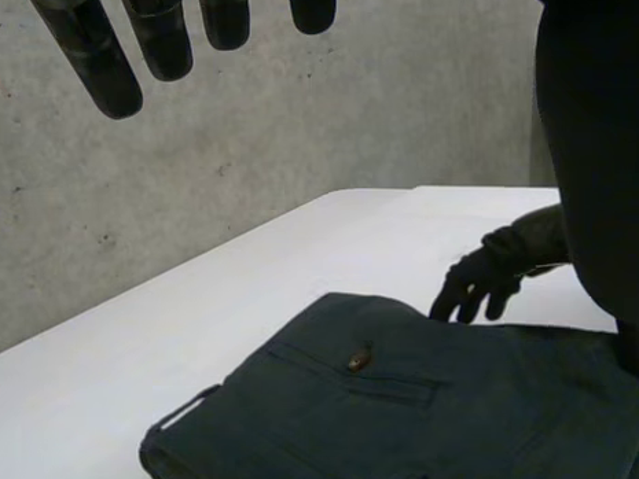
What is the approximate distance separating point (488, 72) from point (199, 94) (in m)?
0.900

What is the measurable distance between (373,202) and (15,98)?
50.7 cm

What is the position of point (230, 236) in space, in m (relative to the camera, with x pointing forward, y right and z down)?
(0.843, -0.138, -0.004)

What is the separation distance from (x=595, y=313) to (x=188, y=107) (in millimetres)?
591

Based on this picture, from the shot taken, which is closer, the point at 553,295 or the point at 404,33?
the point at 553,295

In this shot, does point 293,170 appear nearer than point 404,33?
Yes

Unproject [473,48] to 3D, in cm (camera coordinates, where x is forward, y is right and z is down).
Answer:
(133.0, 38.4, -47.7)

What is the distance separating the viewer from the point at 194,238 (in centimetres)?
79.6

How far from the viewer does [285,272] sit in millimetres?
654

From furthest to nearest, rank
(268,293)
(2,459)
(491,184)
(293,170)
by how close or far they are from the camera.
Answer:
(491,184)
(293,170)
(268,293)
(2,459)

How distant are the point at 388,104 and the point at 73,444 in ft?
2.886

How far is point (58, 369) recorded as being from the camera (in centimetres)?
54.0

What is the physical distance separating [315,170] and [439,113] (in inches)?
17.01

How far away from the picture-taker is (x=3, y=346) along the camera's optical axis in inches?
24.49

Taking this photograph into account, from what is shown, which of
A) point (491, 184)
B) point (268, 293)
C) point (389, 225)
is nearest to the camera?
point (268, 293)

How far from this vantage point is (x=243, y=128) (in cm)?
84.5

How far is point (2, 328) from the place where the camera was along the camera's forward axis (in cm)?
62.0

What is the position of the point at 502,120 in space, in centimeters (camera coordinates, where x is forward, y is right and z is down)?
(147.6, 50.5, -33.1)

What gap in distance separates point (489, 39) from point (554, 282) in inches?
42.89

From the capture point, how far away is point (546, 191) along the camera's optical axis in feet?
2.353

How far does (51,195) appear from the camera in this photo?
64.7 cm

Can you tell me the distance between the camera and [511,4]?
146.1cm

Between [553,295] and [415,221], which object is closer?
[553,295]
